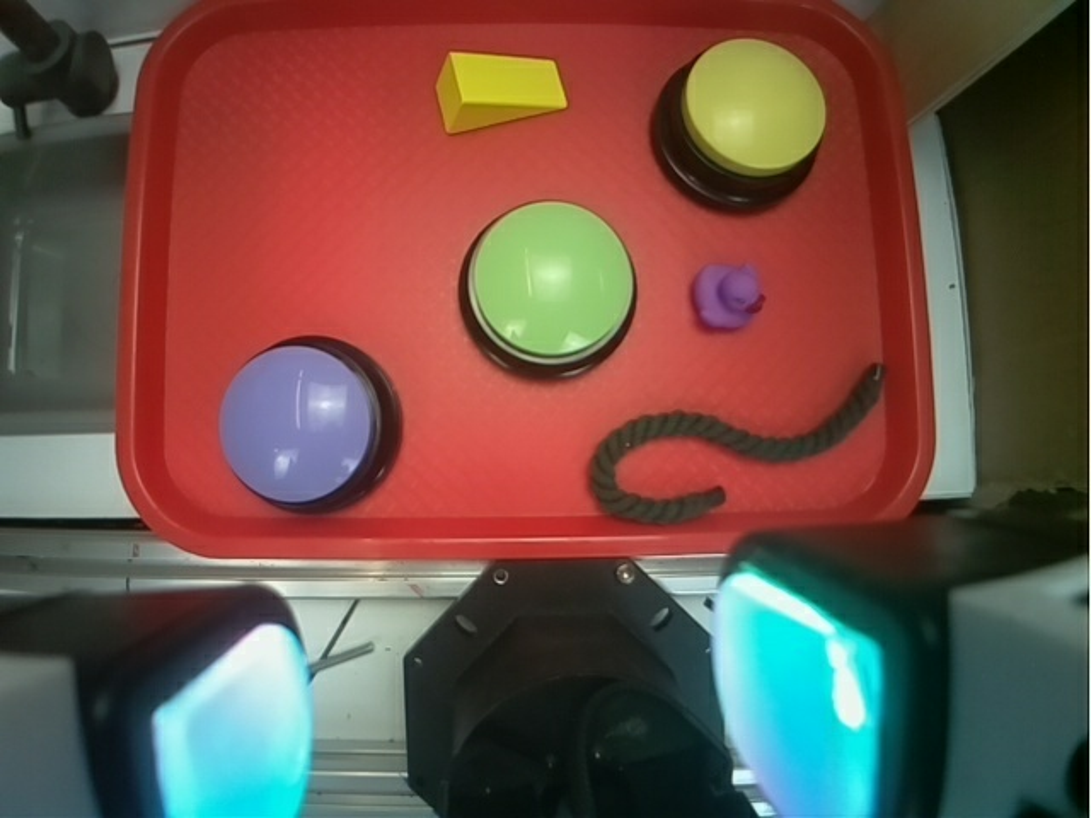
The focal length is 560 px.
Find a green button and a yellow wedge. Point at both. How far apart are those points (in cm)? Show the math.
Green button: at (548, 282), depth ≈ 25.2 cm
Yellow wedge: at (496, 91), depth ≈ 27.8 cm
Gap across the image ≈ 10.7 cm
Depth gap = 27.8 - 25.2 = 2.6 cm
Straight-line distance = sqrt(gap across the image^2 + depth gap^2) = sqrt(10.7^2 + 2.6^2) = 11.0 cm
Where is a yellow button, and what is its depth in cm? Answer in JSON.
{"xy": [752, 108], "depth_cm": 26.3}
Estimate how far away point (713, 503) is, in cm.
27.5
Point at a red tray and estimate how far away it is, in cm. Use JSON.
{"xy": [171, 256], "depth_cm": 28.2}
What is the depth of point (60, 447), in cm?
28.6
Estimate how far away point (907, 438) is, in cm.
27.9
